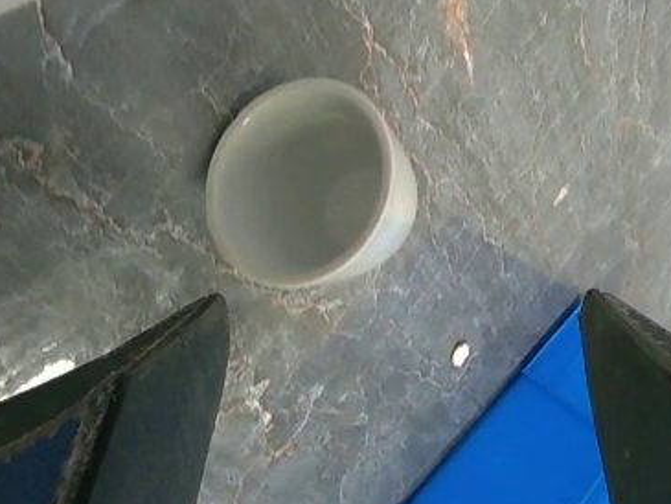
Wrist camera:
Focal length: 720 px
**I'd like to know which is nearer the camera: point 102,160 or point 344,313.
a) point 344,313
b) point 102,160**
b

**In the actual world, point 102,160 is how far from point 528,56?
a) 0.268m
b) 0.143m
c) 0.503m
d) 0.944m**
b

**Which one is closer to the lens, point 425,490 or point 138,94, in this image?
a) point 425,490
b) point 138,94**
b

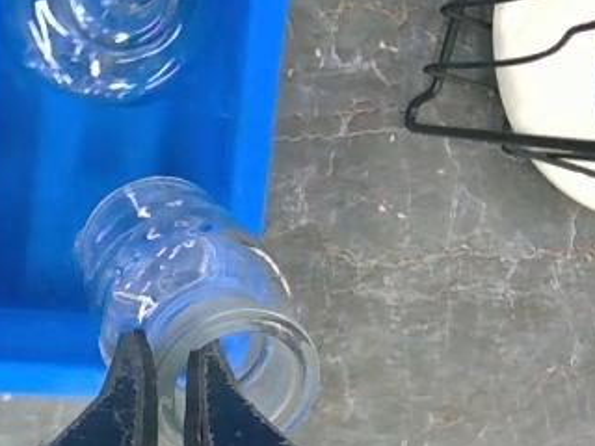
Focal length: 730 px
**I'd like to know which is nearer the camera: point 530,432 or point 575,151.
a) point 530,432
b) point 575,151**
b

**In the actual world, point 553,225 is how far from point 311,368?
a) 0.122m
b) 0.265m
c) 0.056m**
b

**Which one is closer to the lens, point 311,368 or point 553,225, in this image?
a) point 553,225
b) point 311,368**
b

